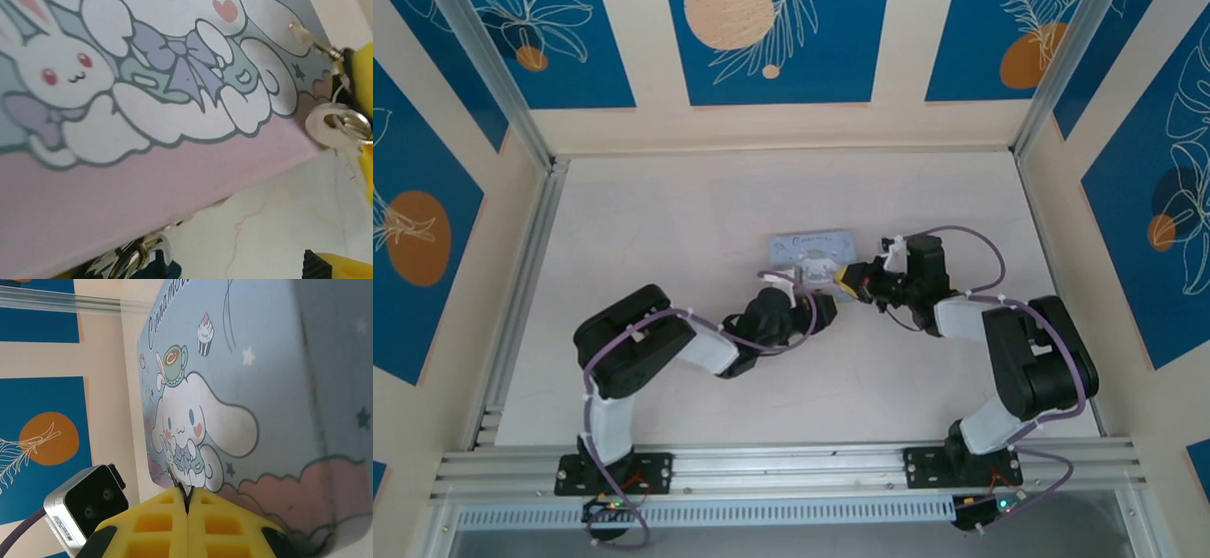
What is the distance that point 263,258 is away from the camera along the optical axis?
187 mm

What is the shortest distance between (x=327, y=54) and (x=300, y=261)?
0.148 meters

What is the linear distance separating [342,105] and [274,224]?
13.0 centimetres

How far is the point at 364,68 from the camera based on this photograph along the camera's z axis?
82mm

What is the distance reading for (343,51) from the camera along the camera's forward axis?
0.285 feet

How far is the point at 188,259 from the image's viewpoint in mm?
155

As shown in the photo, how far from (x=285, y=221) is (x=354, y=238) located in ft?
0.273

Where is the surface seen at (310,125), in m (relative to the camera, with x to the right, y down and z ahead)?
(0.031, -0.004, 0.095)

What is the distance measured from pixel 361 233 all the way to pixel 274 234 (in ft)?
0.359

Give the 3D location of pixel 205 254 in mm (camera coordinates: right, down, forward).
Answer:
(8, 48, 162)

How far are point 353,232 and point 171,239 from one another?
167 mm

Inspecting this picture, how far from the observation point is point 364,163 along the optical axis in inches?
3.66

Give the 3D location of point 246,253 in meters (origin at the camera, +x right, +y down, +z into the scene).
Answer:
(0.028, 0.053, 0.180)

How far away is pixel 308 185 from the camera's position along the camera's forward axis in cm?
24.5

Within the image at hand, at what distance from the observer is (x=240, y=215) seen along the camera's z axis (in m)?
0.187

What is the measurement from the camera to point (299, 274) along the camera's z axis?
203mm

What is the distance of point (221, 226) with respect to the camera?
0.573 feet
